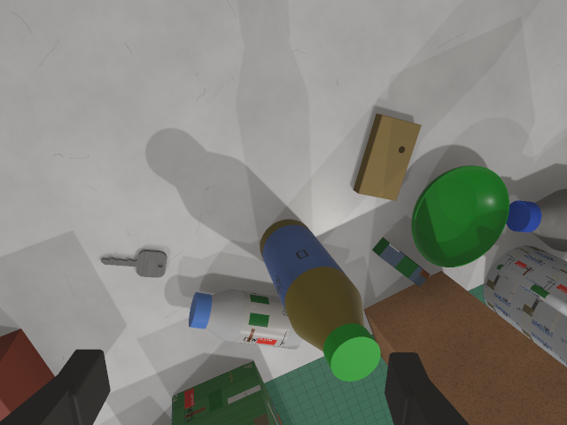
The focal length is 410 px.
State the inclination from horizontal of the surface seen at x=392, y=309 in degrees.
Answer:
90 degrees
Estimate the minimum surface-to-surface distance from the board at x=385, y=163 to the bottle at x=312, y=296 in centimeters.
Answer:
5.4 cm
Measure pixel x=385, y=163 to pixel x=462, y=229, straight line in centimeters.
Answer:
12.4 cm
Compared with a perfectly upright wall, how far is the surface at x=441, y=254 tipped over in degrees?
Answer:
37 degrees
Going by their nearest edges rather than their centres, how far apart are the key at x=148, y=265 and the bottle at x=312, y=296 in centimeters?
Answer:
8.2 cm
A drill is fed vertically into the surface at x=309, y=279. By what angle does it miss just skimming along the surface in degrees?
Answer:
1 degree
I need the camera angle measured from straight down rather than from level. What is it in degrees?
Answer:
23 degrees
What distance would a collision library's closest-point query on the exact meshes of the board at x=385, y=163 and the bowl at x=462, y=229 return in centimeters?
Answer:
1.8 cm
